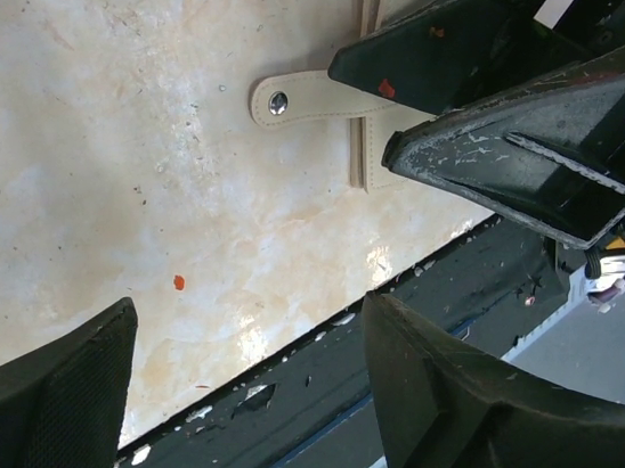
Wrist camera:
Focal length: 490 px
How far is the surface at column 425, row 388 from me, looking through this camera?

The surface at column 425, row 388 lies at roughly 9.9 centimeters from the camera.

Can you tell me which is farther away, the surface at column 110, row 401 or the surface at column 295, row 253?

Comparing the surface at column 110, row 401 with the surface at column 295, row 253, the object at greater depth is the surface at column 295, row 253.

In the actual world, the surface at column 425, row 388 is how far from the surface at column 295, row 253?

Measured in 3D, the distance from the surface at column 425, row 388 to the surface at column 295, row 253 is 14.9 centimeters.

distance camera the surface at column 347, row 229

The surface at column 347, row 229 has a depth from the camera of 26.0 centimeters.

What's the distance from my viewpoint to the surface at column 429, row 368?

The surface at column 429, row 368 appears at a camera distance of 9.8 centimeters.

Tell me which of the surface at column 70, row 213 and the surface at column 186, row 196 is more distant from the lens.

Between the surface at column 70, row 213 and the surface at column 186, row 196, the object deeper in the scene is the surface at column 186, row 196.

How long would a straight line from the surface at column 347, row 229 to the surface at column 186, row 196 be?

Straight-line distance, the surface at column 347, row 229 to the surface at column 186, row 196: 9.3 centimeters.

